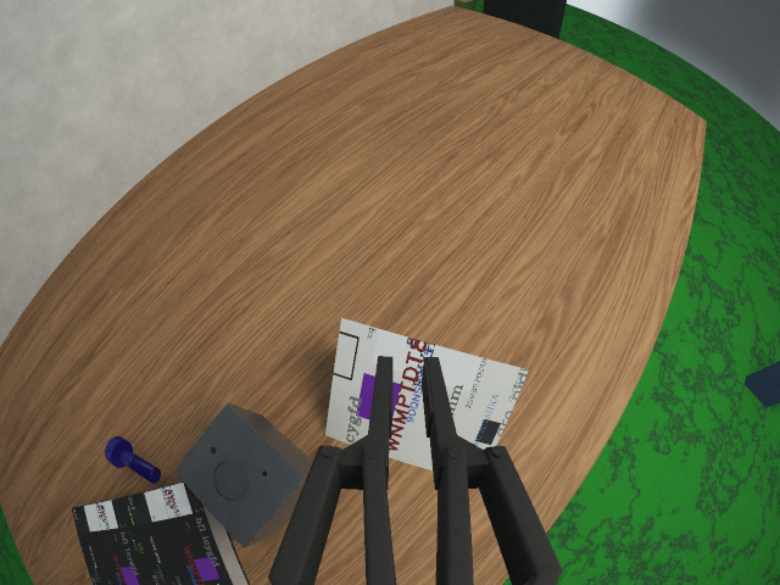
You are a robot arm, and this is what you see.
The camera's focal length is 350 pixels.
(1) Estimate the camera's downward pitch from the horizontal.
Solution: 63 deg
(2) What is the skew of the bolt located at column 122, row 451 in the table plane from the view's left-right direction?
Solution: 13 deg
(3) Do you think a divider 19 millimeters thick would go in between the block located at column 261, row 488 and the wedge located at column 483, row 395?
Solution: Yes
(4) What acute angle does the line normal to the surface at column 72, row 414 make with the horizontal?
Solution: 90 deg
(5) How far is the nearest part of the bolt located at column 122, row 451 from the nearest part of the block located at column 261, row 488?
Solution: 70 millimeters
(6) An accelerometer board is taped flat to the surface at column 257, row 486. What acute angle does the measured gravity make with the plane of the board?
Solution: 90 deg
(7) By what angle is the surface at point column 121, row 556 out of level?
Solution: 0 deg
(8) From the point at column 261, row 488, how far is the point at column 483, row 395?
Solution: 197 millimeters
